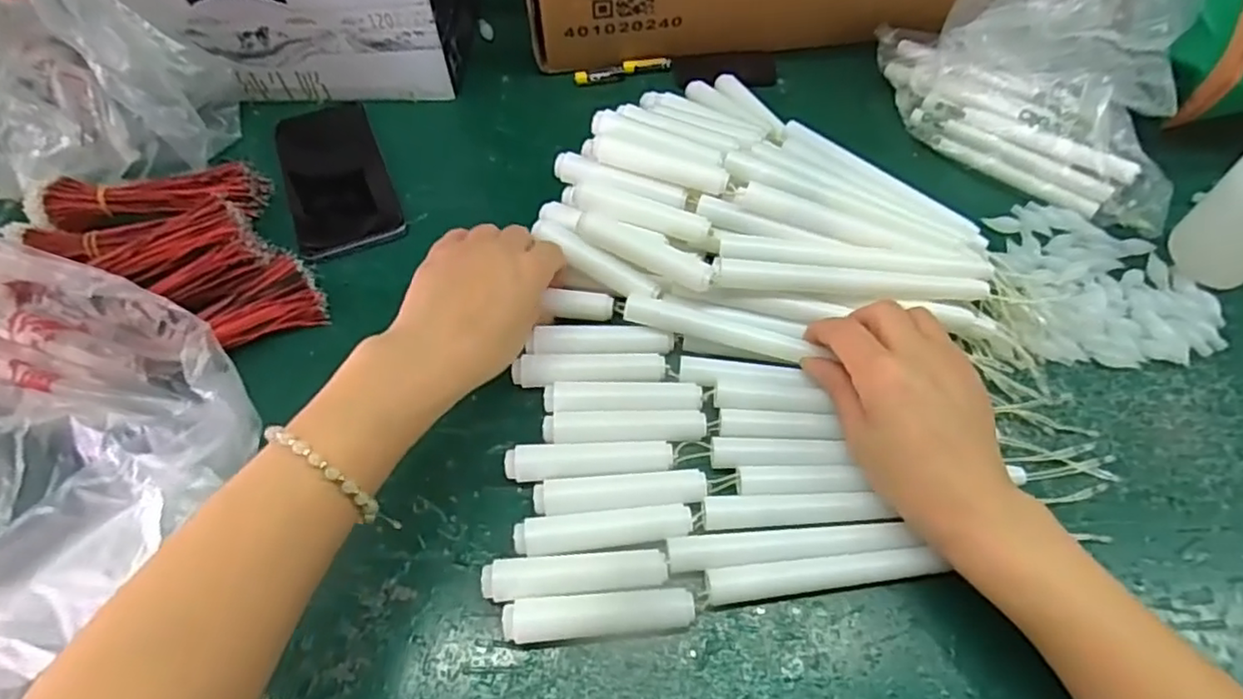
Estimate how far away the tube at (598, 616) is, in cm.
30.9
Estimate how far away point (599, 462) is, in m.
0.343
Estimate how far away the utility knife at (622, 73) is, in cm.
55.2
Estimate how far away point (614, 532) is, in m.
0.322
